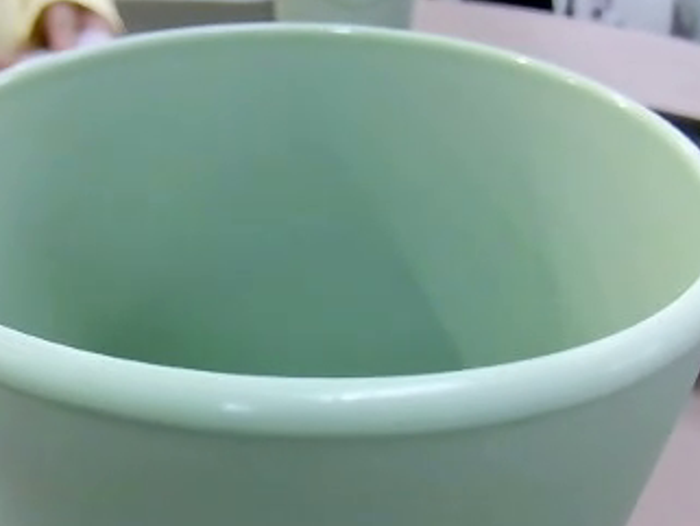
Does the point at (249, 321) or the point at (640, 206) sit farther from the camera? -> point at (249, 321)
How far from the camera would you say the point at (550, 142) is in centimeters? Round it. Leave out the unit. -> 10
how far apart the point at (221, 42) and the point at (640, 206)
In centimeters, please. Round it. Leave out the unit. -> 6
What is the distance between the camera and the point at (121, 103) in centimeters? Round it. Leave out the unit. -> 10
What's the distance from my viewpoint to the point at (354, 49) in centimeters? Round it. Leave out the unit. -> 11
